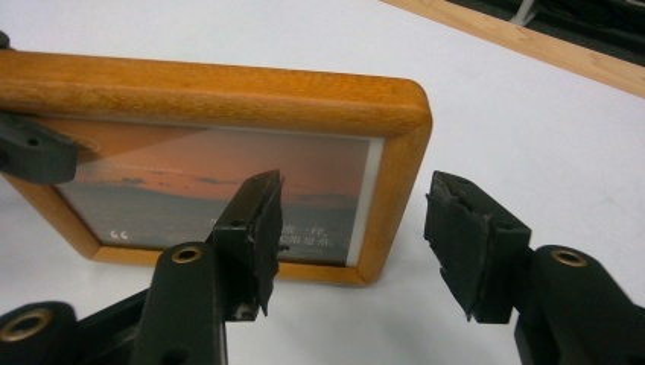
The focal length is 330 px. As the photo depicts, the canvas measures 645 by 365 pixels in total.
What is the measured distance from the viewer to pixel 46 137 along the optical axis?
11.4 cm

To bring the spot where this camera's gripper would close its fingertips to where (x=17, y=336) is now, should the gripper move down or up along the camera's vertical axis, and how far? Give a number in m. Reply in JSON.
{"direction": "down", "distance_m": 0.018}

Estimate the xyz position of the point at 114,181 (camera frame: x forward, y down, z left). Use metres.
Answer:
(0.142, 0.000, 0.089)

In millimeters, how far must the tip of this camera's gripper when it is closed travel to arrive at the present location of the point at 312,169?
16

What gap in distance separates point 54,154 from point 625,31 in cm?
212.9

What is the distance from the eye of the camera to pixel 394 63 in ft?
1.03

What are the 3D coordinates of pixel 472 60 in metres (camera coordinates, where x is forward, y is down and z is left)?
(0.317, -0.118, -0.145)

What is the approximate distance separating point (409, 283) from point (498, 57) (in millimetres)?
250

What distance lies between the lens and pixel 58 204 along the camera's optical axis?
0.15 meters

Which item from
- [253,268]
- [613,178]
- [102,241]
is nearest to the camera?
[253,268]

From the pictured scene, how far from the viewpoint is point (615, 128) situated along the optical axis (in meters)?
0.26

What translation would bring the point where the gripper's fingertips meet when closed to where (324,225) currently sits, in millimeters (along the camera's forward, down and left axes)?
(43, 14, 7)

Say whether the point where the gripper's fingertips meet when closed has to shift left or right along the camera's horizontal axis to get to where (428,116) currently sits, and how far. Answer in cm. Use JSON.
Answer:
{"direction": "right", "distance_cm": 1.9}

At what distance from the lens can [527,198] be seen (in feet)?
0.74

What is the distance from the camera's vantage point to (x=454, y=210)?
0.280 feet

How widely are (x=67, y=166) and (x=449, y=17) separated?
1.372 feet

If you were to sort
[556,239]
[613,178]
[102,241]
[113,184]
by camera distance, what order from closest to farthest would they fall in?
1. [113,184]
2. [102,241]
3. [556,239]
4. [613,178]

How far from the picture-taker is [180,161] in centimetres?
11.3

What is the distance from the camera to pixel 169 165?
0.379ft

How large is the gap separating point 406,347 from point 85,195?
0.17 meters

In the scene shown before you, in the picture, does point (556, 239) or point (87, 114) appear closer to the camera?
point (87, 114)

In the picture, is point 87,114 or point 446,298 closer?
point 87,114

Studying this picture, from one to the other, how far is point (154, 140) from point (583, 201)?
0.26 m

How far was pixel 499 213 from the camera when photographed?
7.5cm

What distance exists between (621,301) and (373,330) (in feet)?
0.46

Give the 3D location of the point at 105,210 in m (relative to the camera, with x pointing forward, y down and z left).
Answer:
(0.157, 0.014, 0.103)

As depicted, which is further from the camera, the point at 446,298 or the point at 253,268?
the point at 446,298
